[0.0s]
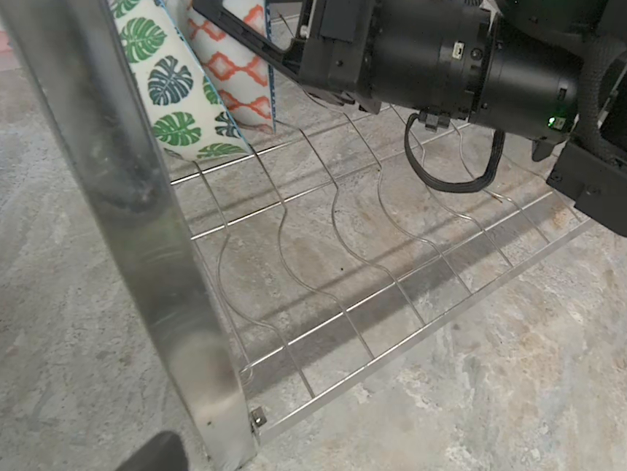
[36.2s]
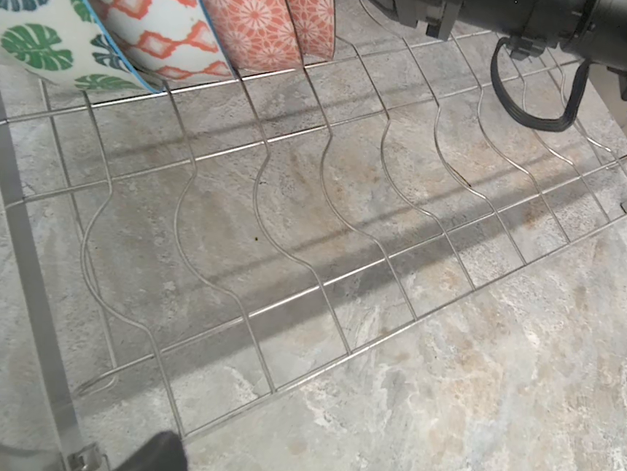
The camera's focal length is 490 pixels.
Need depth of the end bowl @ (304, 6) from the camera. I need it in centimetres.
approximately 24.7 centimeters
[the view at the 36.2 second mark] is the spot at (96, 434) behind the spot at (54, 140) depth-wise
nope
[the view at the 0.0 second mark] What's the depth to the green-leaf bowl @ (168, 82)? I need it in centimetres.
approximately 27.8 centimeters
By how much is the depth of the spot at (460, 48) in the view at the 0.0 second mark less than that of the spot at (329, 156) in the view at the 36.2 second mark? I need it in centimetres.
11.2 centimeters
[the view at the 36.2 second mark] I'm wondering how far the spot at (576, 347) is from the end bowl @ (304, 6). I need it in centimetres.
approximately 26.0 centimeters
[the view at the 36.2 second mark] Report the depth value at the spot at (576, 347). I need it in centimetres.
approximately 30.5 centimeters
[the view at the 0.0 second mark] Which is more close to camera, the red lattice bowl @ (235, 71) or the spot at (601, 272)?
the red lattice bowl @ (235, 71)
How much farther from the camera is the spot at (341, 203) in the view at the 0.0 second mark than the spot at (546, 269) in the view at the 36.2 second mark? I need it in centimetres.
6.9 centimeters
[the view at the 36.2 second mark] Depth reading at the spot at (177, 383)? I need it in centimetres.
approximately 27.9 centimeters
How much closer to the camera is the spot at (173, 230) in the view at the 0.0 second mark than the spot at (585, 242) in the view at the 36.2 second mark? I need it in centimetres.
18.5 centimeters
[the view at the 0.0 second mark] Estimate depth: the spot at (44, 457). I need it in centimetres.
approximately 31.0 centimeters
